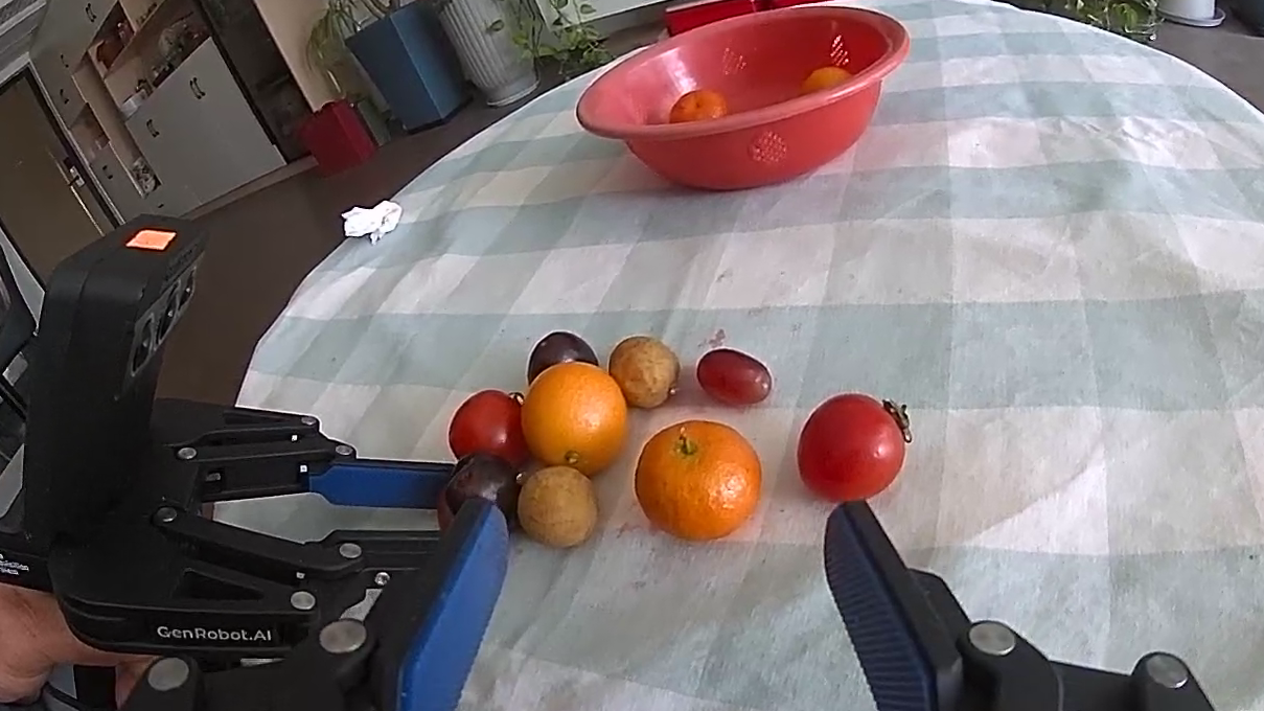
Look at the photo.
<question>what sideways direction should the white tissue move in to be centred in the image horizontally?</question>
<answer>Right</answer>
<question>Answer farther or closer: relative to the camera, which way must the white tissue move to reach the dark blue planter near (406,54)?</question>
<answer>Farther</answer>
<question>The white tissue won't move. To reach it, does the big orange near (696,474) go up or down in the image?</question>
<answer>Up</answer>
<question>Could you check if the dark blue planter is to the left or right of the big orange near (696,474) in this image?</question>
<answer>Left</answer>
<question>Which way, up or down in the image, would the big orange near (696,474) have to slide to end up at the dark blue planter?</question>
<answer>Up</answer>
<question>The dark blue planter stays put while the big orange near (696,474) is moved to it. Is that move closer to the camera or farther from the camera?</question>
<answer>Farther</answer>
